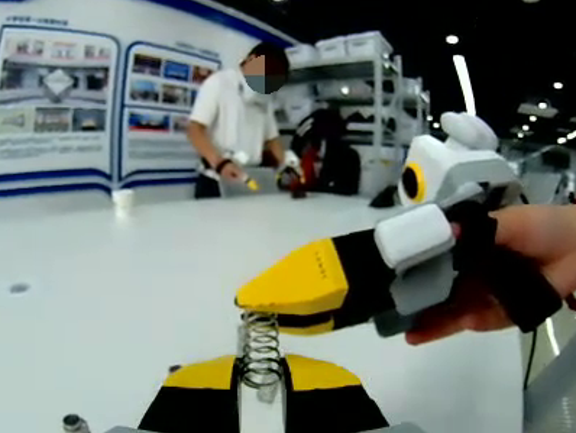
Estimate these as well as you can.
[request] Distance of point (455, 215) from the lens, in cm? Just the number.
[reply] 13.6
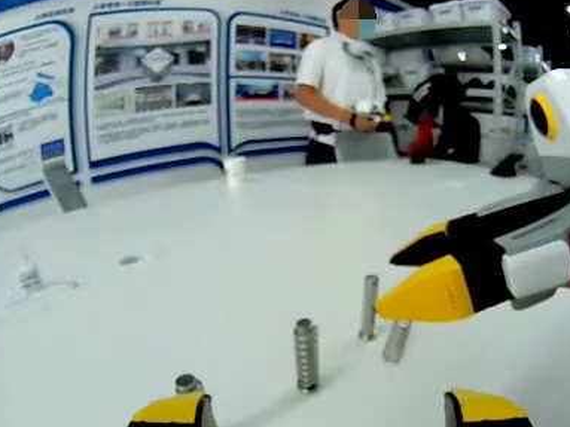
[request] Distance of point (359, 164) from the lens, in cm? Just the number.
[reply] 139.4
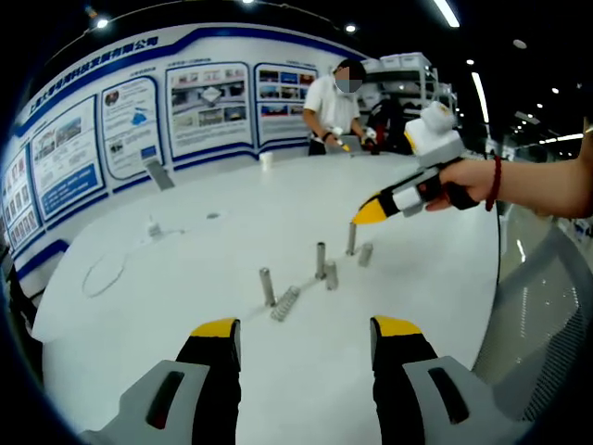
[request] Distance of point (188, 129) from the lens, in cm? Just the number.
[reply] 163.5
